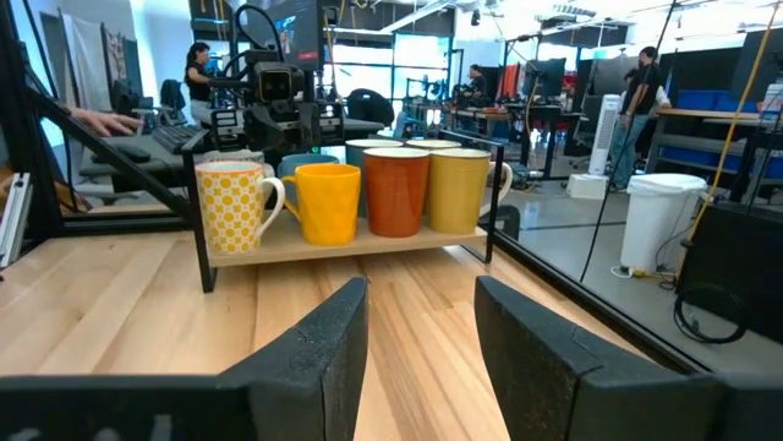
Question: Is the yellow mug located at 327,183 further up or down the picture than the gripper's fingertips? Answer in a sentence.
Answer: The yellow mug located at 327,183 is further up in the picture.

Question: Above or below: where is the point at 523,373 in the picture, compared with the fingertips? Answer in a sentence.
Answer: The point at 523,373 appears below the fingertips in the picture.

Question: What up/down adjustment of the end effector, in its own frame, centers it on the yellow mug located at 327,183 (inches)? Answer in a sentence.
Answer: The TCP, moving up or down in the end effector's frame to center on the yellow mug located at 327,183, needs to go 2.9 in down.

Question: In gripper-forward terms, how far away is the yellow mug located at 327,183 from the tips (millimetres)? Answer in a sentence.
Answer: The forward distance from the fingertips along the approach axis to the yellow mug located at 327,183 is 392 mm.

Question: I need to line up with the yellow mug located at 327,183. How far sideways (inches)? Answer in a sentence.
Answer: Seen from the wrist camera, the yellow mug located at 327,183 is offset from the fingertips by 3.5 in left.

